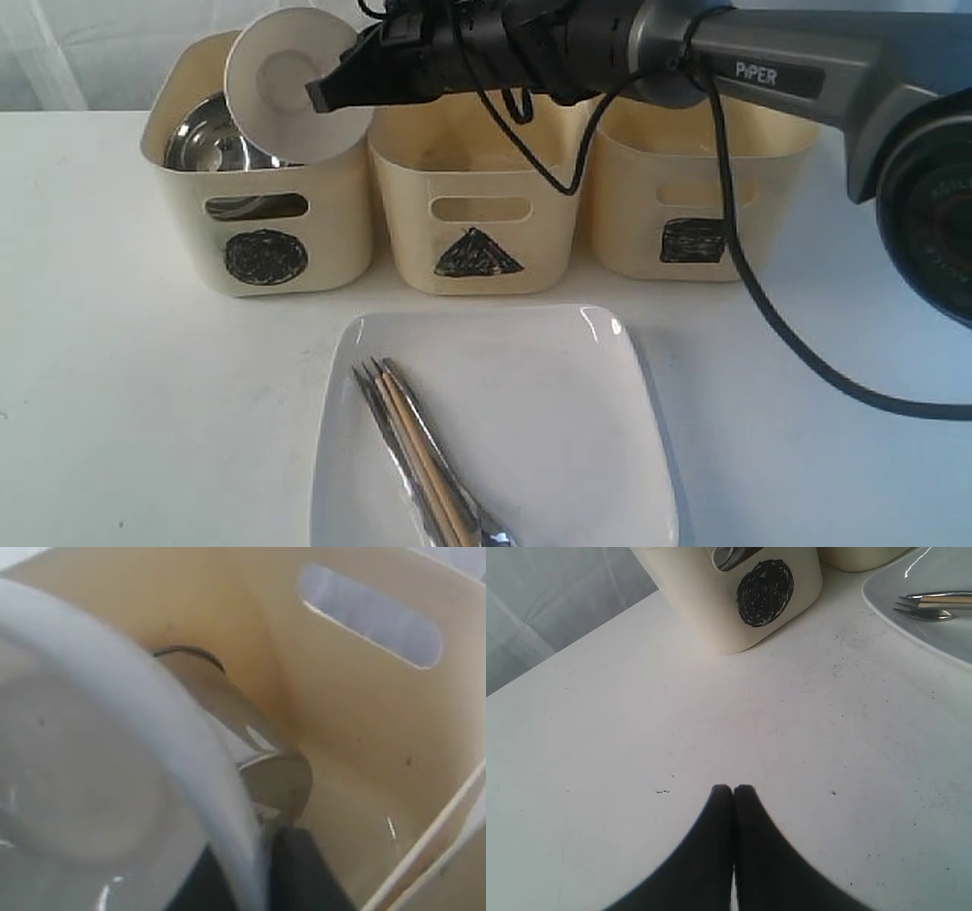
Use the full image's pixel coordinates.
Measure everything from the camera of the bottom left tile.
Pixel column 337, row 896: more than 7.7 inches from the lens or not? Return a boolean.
False

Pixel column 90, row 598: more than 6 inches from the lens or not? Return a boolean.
True

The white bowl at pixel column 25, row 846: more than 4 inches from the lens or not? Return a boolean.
True

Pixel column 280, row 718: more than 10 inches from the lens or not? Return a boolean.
True

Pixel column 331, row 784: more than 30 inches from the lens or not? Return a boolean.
False

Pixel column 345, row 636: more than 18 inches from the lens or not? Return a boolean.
False

